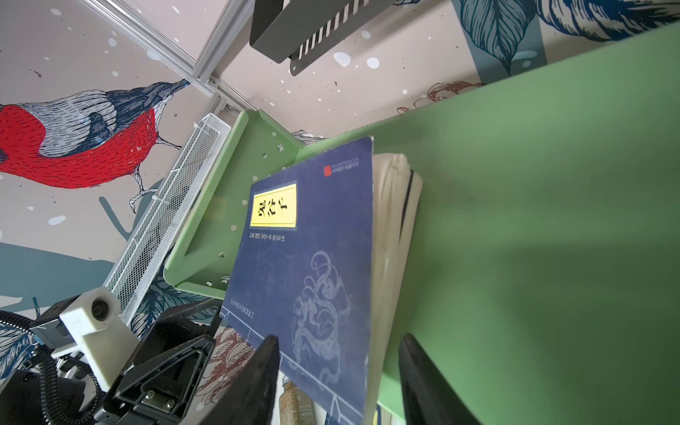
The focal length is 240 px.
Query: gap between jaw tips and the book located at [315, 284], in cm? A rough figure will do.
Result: 5
